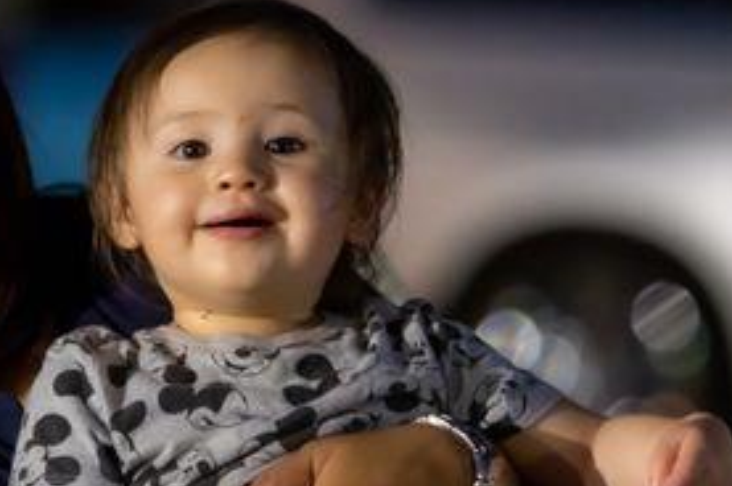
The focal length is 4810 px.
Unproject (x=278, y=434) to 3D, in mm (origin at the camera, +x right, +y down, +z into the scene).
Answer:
(-68, 149, 3747)

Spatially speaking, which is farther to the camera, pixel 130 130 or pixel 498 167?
pixel 498 167

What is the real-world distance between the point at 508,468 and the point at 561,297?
7.69 meters

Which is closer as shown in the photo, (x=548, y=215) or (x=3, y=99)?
(x=3, y=99)

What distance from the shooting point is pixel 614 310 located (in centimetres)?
1163

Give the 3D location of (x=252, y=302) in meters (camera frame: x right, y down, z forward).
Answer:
(-0.09, 0.05, 3.79)

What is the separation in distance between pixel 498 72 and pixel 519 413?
7.56 metres

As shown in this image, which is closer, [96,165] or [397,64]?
[96,165]

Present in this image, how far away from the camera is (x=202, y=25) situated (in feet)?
12.7

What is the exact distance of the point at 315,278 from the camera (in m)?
3.82

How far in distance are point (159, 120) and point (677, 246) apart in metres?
7.64

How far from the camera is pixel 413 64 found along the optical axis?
11.5 metres

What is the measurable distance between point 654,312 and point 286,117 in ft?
25.6

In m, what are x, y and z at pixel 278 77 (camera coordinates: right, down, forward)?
(-0.07, -0.13, 3.80)

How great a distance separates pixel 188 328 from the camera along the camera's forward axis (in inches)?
153

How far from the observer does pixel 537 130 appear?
11.4 meters

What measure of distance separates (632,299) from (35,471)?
7.84 metres

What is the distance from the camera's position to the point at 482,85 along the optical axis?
451 inches

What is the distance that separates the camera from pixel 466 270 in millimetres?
11534

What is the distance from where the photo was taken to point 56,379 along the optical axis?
3817 millimetres

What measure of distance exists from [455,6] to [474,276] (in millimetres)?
670
